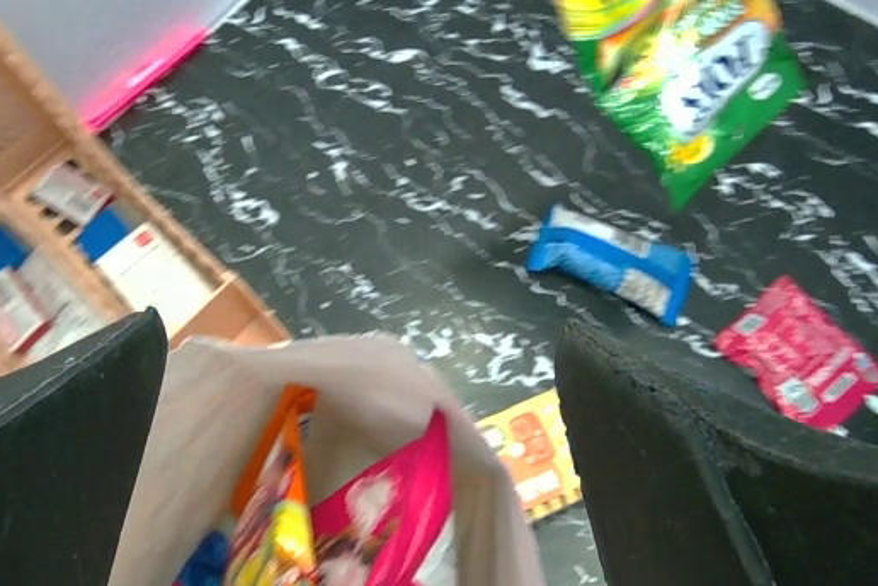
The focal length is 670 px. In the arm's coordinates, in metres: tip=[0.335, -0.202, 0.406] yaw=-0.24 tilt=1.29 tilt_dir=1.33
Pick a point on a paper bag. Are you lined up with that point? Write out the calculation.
Paper bag: pixel (223, 389)
Where the gripper would land if lowered vertically: (380, 485)
Offset right in the image ≈ -0.084 m
Offset up in the image ≈ 0.036 m
Image right, in the arm's axes = (cos(yaw), sin(yaw)) = (cos(-0.24), sin(-0.24)) = (0.971, -0.238)
Image up, in the arm's axes = (-sin(yaw), cos(yaw)) = (0.238, 0.971)
Move = offset right × image right + offset up × image up = -0.084 × (0.971, -0.238) + 0.036 × (0.238, 0.971) = (-0.073, 0.055) m
New position = tip + move = (0.335, -0.202) + (-0.073, 0.055) = (0.262, -0.147) m
Length of the move = √((-0.073)² + 0.055²) = 0.091 m
Lined up (within 0.02 m)? 0.091 ≥ 0.02, so no
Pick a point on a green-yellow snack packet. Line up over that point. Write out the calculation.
Green-yellow snack packet: pixel (684, 53)
Where the gripper would land if lowered vertically: (380, 485)
Offset right in the image ≈ 0.170 m
Offset up in the image ≈ 0.200 m
Image right, in the arm's axes = (cos(yaw), sin(yaw)) = (cos(-0.24), sin(-0.24)) = (0.971, -0.238)
Image up, in the arm's axes = (-sin(yaw), cos(yaw)) = (0.238, 0.971)
Move = offset right × image right + offset up × image up = 0.170 × (0.971, -0.238) + 0.200 × (0.238, 0.971) = (0.213, 0.154) m
New position = tip + move = (0.335, -0.202) + (0.213, 0.154) = (0.548, -0.048) m
Length of the move = √(0.213² + 0.154²) = 0.263 m
Already lined up (within 0.02 m)? 0.263 ≥ 0.02, so no
